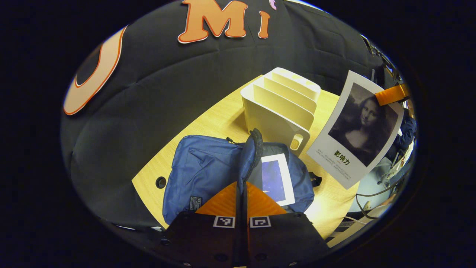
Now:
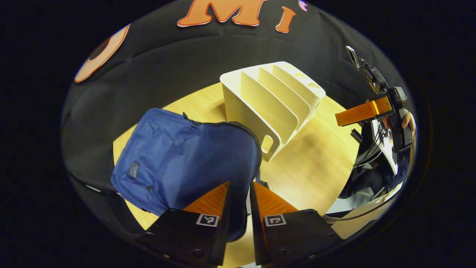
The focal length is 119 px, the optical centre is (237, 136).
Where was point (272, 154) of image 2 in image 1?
[302, 149]
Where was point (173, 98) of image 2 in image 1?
[186, 123]
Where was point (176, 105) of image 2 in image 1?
[189, 129]
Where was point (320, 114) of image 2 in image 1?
[320, 105]
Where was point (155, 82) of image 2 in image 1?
[165, 108]
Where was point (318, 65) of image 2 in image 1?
[299, 61]
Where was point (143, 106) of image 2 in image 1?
[157, 135]
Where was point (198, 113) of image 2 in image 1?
[217, 133]
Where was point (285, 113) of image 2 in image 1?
[302, 113]
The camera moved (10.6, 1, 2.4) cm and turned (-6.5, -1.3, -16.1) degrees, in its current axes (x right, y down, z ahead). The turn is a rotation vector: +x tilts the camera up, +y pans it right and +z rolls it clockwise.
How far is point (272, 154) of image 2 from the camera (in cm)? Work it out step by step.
Same point in image 1: (302, 149)
Lens distortion: too large to triangulate
Depth ~ 30.7 cm
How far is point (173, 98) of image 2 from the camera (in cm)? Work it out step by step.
Same point in image 1: (186, 123)
Lens distortion: too large to triangulate
Depth ~ 46.8 cm
